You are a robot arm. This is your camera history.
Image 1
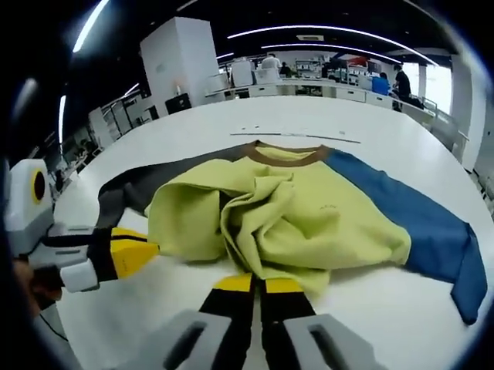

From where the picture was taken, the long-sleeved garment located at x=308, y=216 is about 5.3 inches away.
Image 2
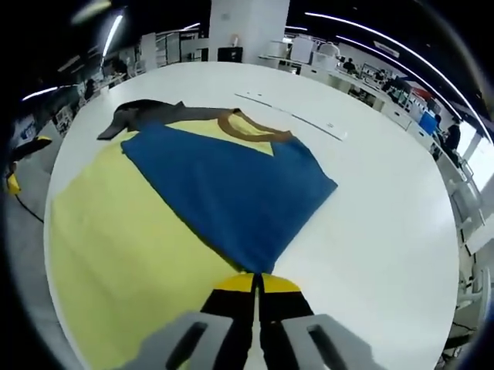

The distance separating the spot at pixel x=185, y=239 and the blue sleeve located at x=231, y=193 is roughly 2.5 inches.
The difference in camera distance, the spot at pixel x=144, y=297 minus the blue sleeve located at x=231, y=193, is -2.6 inches.
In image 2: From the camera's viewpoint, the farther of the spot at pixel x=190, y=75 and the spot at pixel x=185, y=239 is the spot at pixel x=190, y=75.
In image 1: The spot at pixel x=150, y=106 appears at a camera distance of 89.2 inches.
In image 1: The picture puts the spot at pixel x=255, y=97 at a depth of 73.2 inches.
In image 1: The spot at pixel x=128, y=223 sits 7.5 inches from the camera.
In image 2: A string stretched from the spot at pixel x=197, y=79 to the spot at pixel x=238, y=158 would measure 22.0 inches.
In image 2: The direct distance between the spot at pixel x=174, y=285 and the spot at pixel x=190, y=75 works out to 32.4 inches.
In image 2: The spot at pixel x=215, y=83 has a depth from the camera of 17.1 inches.
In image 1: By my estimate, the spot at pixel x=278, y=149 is 10.5 inches from the camera.
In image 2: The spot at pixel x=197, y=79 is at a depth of 19.3 inches.
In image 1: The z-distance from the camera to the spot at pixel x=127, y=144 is 25.6 inches.
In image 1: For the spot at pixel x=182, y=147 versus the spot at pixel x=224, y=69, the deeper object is the spot at pixel x=224, y=69.
